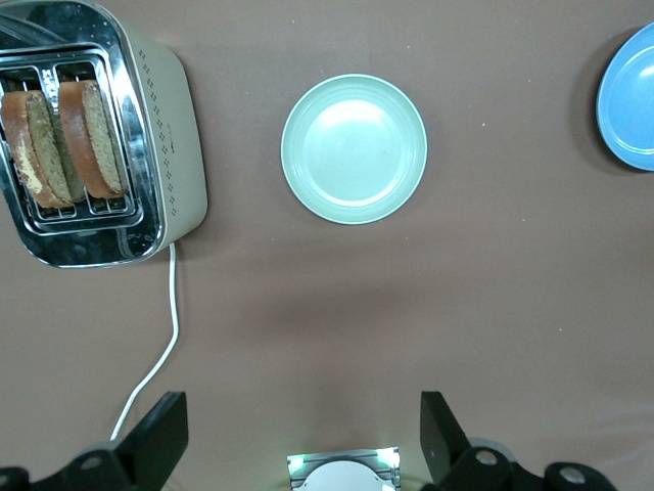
Side to side, the width of the plate at (355, 137) is about 0.199 m.
The slice at (83, 115) is roughly 0.038 m across.
Between the toaster and the plate at (355, 137), the one that lies farther from the camera is the plate.
